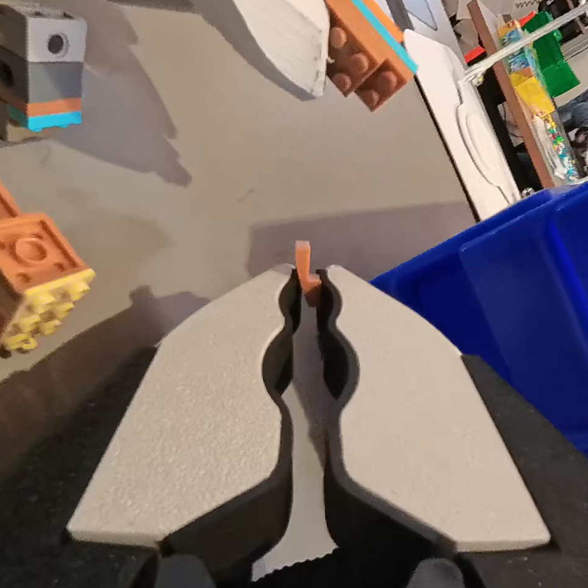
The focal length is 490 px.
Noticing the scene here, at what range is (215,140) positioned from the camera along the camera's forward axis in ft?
0.674

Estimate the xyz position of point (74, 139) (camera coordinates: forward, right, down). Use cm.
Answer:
(15.6, -6.8, -4.7)

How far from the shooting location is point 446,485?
2.74 inches

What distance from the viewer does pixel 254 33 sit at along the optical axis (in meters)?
0.110

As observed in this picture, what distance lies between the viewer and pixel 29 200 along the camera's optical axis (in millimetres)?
139

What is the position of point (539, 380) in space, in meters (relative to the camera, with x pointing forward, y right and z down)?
(0.139, 0.071, 0.025)

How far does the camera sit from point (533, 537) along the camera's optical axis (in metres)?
0.063

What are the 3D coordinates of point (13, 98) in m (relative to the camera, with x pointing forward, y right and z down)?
(0.128, -0.070, -0.049)

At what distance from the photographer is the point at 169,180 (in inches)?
7.07

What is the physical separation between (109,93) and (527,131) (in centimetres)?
157.6

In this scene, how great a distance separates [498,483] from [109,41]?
187mm

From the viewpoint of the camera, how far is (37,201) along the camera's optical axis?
141 millimetres

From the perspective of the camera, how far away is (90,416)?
0.267 feet

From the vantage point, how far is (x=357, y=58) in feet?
0.402
